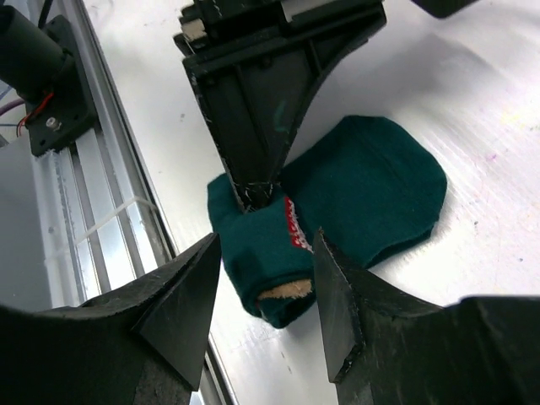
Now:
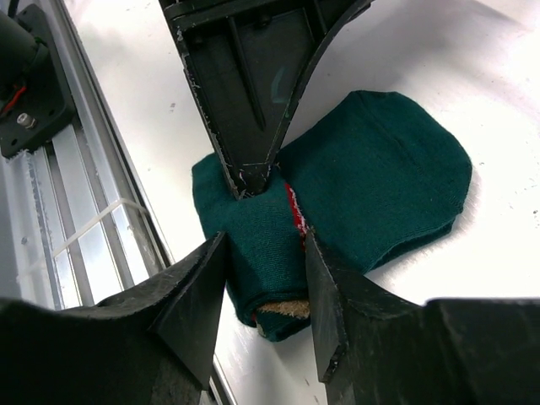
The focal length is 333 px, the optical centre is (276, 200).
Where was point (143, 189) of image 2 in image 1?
[154, 189]
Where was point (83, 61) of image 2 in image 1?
[104, 70]
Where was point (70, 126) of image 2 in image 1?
[92, 130]
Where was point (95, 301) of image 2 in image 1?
[111, 284]
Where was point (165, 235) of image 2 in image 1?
[172, 230]
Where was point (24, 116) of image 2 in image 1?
[53, 120]
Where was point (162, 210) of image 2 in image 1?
[170, 208]
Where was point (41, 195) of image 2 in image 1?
[66, 190]
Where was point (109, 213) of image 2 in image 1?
[124, 208]
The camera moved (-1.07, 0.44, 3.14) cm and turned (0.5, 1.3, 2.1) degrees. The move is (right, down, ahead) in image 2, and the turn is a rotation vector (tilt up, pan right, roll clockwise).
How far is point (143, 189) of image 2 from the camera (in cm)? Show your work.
Match in image 1: (154, 189)
Lens distortion: small
Corrected for the turn = (154, 189) rotated by (-0.5, -1.3, -2.1) degrees = (145, 196)
Shift in y = 196 - 189 = 7 px, too small to triangulate
Estimated depth ≈ 21.7 cm
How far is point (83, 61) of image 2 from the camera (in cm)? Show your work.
Match in image 1: (104, 70)
Lens distortion: small
Corrected for the turn = (104, 70) rotated by (-0.5, -1.3, -2.1) degrees = (90, 78)
Shift in y = 78 - 61 = 17 px
Pixels from centre = 78 - 200 = -122 px
Depth = (focal length × move down - pixels from centre × move ahead) / shift = (333 × 0.44 - (-122) × 3.14) / 17 = (146.52 - (-383.08)) / 17 = 529.6 / 17 = 31.2 cm
